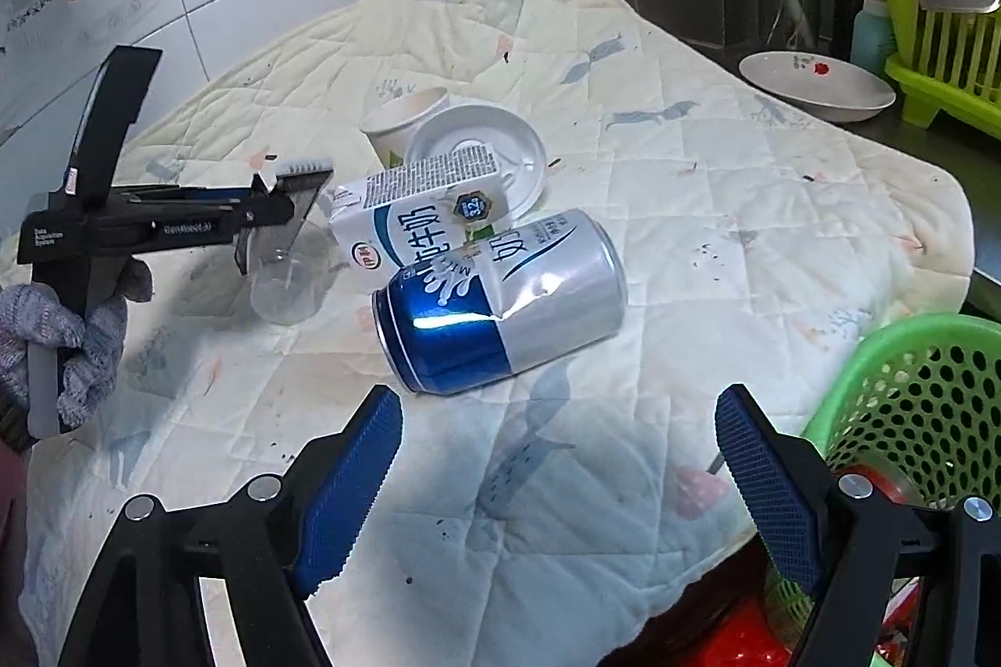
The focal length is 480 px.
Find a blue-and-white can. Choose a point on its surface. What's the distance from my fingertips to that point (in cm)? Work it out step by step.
Where the fingertips would meet: at (558, 397), depth ~ 12.9 cm
Blue-and-white can: at (480, 313), depth ~ 20.3 cm
Ahead = object depth - fingertip depth = 20.3 - 12.9 = 7.4 cm
Right of the fingertips ~ -3.3 cm
Down from the fingertips ~ -1.6 cm
Straight-line distance = sqrt(ahead**2 + right**2 + down**2) = sqrt(7.4**2 + (-3.3)**2 + (-1.6)**2) = 8.3 cm
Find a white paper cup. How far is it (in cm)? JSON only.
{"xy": [398, 126], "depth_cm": 29.5}
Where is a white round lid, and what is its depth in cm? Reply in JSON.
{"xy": [476, 122], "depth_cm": 29.7}
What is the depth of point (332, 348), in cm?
26.8
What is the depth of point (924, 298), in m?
0.27
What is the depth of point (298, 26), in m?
0.43
